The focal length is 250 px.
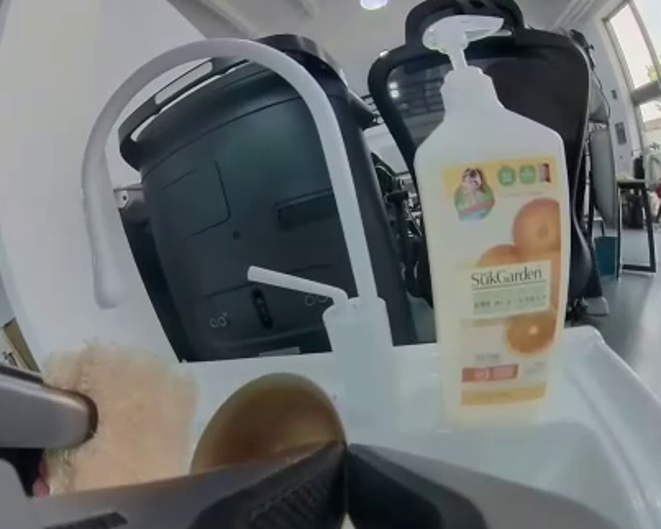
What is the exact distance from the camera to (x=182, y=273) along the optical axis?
1.733 feet

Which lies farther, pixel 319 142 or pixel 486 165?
pixel 319 142

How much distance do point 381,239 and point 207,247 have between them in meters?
0.349

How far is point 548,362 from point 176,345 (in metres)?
0.732

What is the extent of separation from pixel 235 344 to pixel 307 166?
0.393 m

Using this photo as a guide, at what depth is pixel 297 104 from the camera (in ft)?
1.450

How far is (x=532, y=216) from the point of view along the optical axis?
124mm

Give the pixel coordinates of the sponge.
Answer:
[127, 418]

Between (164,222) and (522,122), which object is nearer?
(522,122)

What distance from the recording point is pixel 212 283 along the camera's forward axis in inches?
19.98

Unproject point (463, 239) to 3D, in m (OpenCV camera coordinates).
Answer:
(0.081, -0.018, 0.143)

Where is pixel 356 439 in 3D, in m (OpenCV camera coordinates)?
(0.023, 0.162, 0.193)

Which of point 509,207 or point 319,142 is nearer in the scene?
point 509,207

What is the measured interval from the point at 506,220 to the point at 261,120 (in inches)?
18.06

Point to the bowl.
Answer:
(269, 421)

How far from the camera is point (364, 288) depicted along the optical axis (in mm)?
196

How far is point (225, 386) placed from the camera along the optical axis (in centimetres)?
33.0

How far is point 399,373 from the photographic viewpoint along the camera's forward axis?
0.830 ft

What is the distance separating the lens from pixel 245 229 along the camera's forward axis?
1.552 ft
